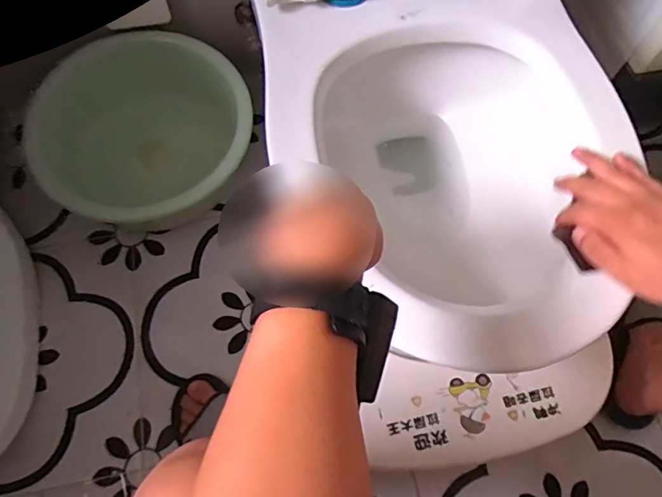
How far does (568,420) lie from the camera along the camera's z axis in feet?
2.07

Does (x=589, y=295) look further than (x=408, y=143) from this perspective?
No

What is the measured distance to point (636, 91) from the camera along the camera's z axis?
967 millimetres

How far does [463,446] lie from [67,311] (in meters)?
0.67

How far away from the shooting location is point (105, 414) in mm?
774

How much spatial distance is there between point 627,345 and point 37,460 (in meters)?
0.92

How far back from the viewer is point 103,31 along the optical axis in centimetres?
83.9

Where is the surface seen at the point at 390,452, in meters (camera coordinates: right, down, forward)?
(0.073, 0.252, 0.614)

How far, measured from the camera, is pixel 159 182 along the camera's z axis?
0.88m

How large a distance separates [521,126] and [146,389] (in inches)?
26.71

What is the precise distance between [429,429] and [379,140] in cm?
39.1

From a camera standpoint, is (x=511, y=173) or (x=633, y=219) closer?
(x=633, y=219)

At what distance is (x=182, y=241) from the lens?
905mm

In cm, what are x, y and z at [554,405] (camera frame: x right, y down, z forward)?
(28.7, 20.1, 63.7)

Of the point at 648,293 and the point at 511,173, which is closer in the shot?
the point at 648,293

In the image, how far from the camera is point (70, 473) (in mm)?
748

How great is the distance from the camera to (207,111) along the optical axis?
0.91m

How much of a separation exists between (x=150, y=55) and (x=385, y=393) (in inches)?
26.73

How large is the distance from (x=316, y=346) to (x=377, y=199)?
44.7 cm

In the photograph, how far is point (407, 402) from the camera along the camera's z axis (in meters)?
0.63

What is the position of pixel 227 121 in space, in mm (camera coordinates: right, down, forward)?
(-193, -237, 923)

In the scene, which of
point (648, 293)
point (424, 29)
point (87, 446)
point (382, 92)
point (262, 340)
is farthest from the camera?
point (87, 446)

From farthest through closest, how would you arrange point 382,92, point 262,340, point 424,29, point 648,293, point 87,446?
point 87,446
point 382,92
point 424,29
point 648,293
point 262,340
